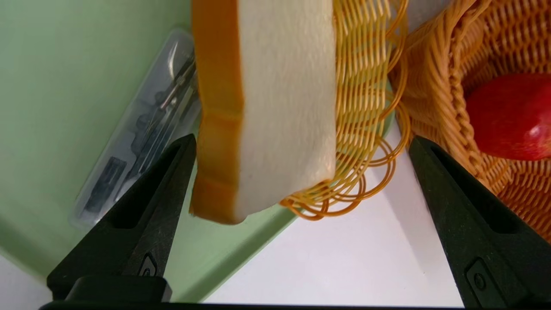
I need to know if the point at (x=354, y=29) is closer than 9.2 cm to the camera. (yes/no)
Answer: No.
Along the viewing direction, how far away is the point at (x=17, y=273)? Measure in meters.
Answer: 0.157 m.
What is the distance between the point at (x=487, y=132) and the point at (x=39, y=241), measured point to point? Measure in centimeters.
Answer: 34.2 cm.
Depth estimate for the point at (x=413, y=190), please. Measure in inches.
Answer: 11.5 in.
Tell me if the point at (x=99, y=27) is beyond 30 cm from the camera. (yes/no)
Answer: No.
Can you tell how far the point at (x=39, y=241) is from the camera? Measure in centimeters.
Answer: 15.8 cm.
